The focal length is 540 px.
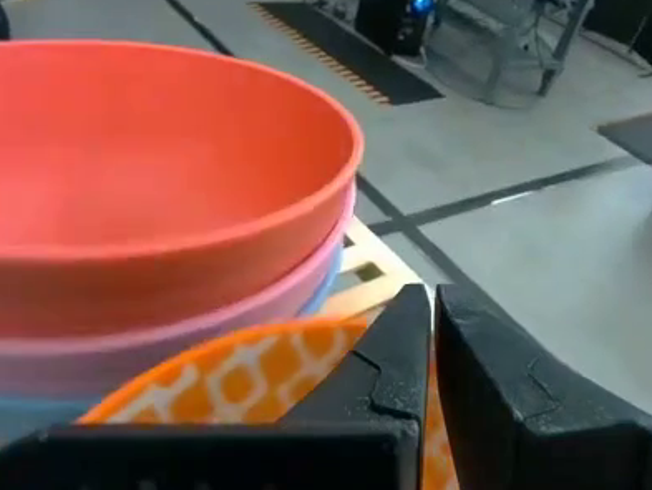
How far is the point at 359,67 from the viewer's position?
2888mm

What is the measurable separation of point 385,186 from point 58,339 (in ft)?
6.452

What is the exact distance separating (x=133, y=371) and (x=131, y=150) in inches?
5.33

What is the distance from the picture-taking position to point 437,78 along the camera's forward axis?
291.9 centimetres

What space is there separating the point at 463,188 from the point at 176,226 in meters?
1.999

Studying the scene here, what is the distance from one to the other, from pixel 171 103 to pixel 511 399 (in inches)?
8.27

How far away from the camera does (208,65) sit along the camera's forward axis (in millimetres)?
230

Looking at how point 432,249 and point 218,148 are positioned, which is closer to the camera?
point 218,148

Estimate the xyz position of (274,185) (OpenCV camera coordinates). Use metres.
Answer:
(-0.020, -0.025, 0.227)

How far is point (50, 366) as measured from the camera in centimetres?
12.6

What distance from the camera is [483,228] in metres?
1.950

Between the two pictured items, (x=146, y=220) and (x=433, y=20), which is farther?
(x=433, y=20)

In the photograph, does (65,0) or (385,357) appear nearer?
(385,357)

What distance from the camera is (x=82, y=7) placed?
112.90 inches

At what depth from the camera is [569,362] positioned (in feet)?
4.908

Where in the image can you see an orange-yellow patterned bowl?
(244,374)

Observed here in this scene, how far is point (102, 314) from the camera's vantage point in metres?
0.121

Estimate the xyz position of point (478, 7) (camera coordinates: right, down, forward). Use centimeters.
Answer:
(84.3, -131.3, 285.2)
